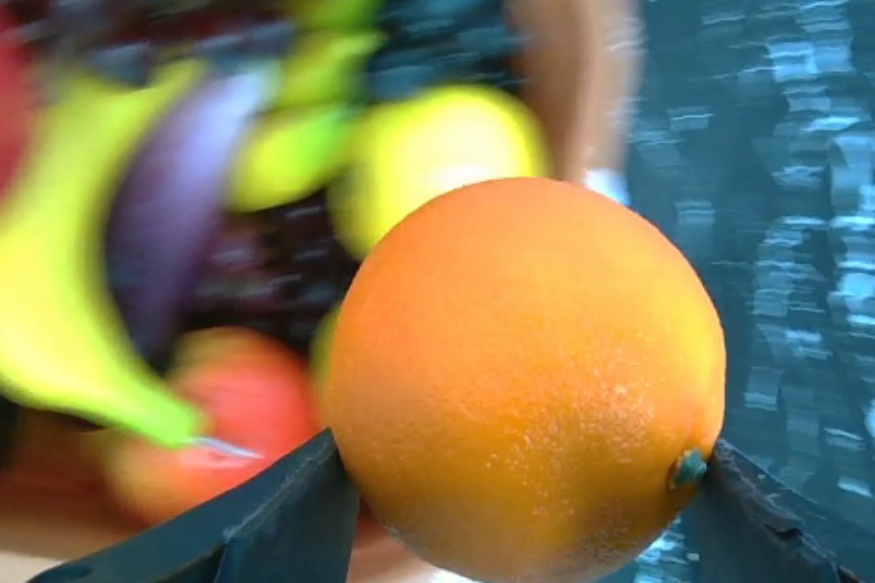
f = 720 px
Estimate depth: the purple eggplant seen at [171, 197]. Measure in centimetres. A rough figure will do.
25 cm.
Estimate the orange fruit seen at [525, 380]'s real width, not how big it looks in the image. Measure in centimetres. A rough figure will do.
7 cm.
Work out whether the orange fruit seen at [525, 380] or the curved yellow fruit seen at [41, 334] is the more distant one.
The curved yellow fruit.
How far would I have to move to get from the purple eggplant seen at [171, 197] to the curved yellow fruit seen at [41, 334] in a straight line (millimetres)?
70 mm.
